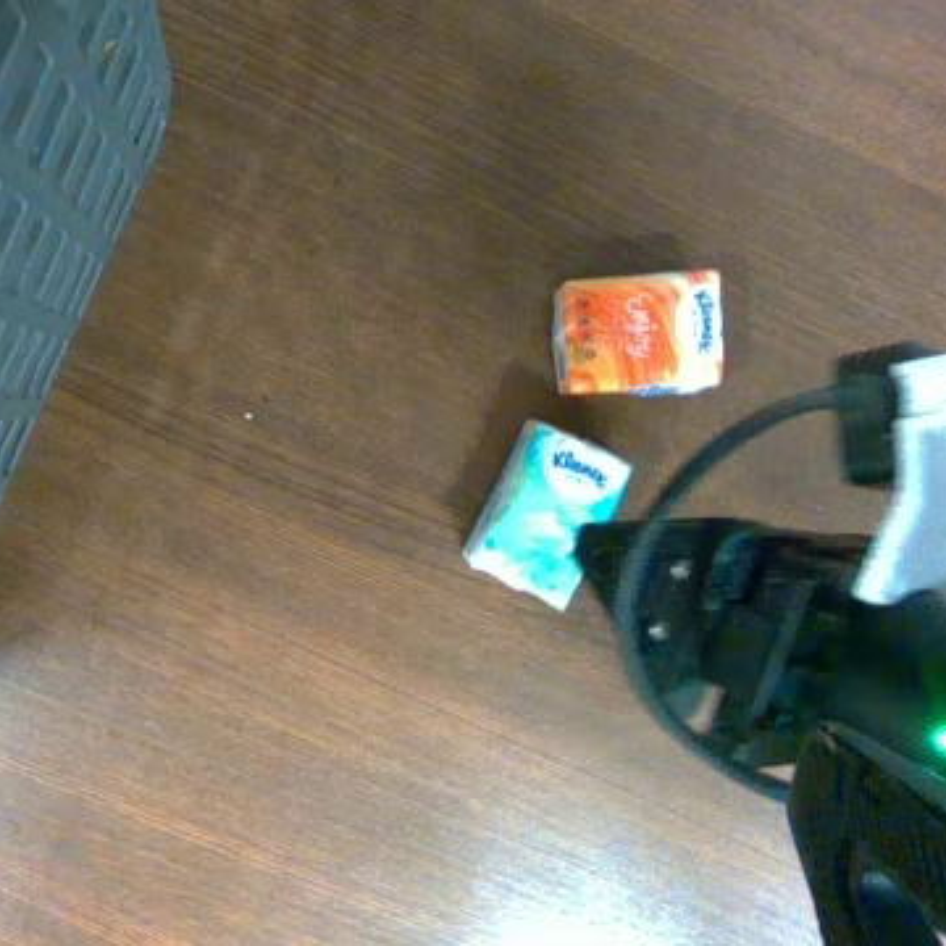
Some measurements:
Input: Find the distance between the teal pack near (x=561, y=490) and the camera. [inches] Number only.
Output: 15
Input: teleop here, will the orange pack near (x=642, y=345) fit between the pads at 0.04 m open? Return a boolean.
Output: false
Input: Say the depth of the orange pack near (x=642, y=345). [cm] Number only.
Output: 40
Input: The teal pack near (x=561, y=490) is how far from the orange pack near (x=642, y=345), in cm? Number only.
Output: 8
